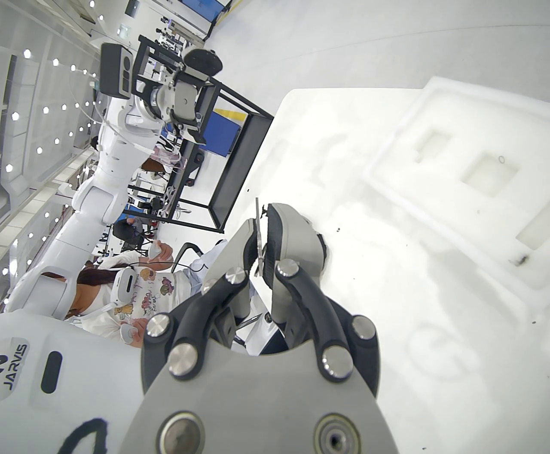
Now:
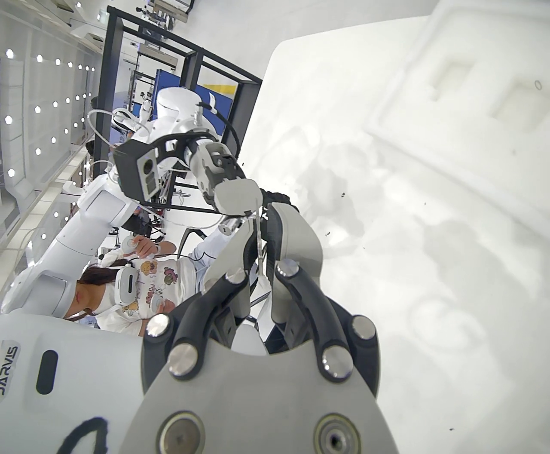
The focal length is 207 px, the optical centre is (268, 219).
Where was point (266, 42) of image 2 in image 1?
[276, 78]
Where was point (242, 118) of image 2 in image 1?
[249, 144]
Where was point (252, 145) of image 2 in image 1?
[258, 175]
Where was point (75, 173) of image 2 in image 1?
[73, 175]
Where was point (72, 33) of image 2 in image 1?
[91, 43]
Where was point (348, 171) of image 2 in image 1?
[344, 209]
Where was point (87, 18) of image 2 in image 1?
[108, 31]
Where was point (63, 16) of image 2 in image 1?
[85, 26]
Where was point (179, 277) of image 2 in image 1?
[175, 289]
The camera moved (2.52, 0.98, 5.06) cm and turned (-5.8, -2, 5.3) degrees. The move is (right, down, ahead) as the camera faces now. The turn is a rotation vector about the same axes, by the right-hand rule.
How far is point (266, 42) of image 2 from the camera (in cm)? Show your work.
In image 1: (276, 78)
Lens distortion: too large to triangulate
Estimated depth ≈ 172.0 cm
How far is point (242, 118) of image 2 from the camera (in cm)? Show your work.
In image 1: (249, 144)
Lens distortion: small
Without the rotation = (249, 144) rotated by (5.8, 2, -5.3) degrees = (247, 121)
Disparity in x = 247 - 242 = 5 px, too small to triangulate
Estimated depth ≈ 117.1 cm
